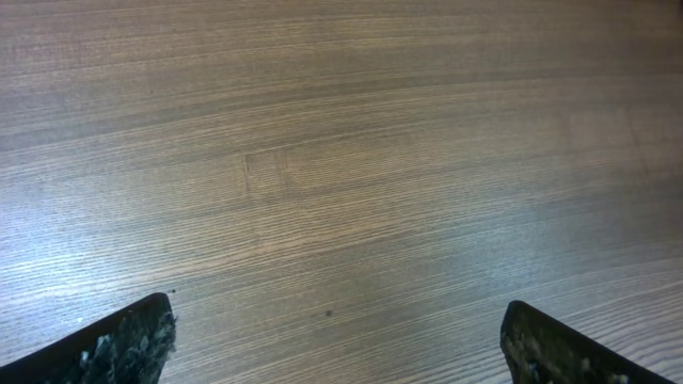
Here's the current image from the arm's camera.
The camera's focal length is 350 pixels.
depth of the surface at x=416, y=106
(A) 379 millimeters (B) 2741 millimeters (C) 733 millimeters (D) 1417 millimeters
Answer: A
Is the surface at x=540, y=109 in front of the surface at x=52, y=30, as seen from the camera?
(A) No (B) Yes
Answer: A
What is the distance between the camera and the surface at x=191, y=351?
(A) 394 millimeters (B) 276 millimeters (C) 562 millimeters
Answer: B
